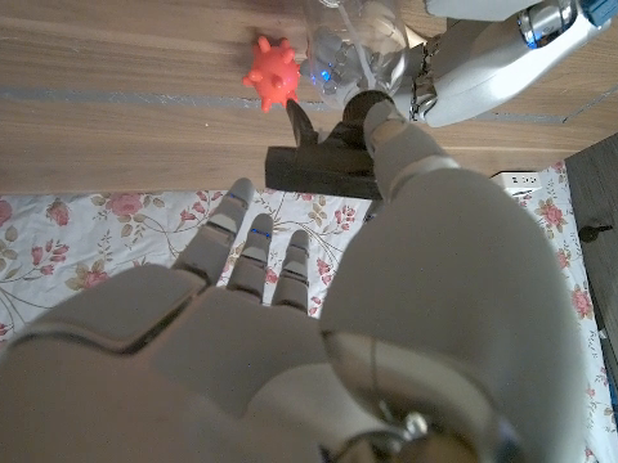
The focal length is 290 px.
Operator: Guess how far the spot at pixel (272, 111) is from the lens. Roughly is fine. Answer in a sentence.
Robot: The spot at pixel (272, 111) appears at a camera distance of 42 cm.
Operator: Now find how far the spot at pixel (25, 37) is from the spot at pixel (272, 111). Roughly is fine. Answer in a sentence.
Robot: A straight line from the spot at pixel (272, 111) to the spot at pixel (25, 37) would be 25 cm long.
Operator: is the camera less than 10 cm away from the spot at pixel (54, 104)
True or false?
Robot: False.
